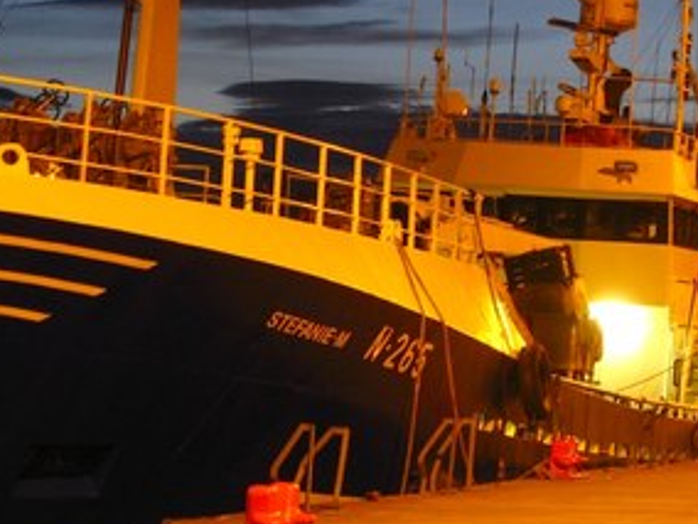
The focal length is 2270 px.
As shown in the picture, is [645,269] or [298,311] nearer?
[298,311]

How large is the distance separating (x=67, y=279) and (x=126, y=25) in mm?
9333

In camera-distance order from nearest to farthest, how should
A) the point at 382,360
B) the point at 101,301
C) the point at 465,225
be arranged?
the point at 101,301 → the point at 382,360 → the point at 465,225

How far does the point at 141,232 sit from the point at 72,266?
0.73 m

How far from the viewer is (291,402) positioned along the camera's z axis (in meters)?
19.8

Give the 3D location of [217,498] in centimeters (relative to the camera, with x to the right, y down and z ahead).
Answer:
(-110, 198, 1910)

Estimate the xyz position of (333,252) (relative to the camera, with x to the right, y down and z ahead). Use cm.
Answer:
(-14, -9, 2016)

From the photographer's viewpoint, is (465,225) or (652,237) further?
(652,237)

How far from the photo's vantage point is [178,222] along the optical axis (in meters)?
17.8

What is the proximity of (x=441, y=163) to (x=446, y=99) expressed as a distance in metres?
1.39

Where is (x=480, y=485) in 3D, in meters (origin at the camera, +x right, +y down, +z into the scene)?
(1.35, 2.30, 23.46)

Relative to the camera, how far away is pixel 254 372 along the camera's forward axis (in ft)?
62.7

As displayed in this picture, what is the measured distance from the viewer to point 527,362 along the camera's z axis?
24949 millimetres

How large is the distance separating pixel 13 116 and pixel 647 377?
1825cm

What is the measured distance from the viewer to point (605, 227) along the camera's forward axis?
1270 inches

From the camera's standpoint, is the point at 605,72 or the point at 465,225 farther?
the point at 605,72

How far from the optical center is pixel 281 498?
1545cm

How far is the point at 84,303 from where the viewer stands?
56.2 ft

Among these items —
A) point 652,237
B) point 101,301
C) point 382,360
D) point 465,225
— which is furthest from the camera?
point 652,237

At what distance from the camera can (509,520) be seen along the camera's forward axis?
61.4 feet

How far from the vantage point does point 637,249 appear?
32.4 meters

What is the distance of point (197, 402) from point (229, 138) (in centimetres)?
233

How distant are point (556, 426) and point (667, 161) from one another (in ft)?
20.3
